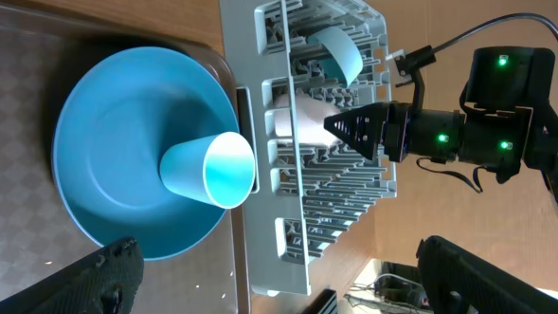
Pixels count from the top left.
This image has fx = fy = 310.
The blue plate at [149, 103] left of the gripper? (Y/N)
Y.
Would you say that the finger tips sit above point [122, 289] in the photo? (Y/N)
Y.
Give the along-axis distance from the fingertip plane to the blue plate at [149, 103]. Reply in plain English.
Looking down the gripper's axis, the fingertips are behind the blue plate at [149, 103] by 246 millimeters.
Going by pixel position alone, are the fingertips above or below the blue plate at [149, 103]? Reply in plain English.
The fingertips appear below the blue plate at [149, 103] in the shot.
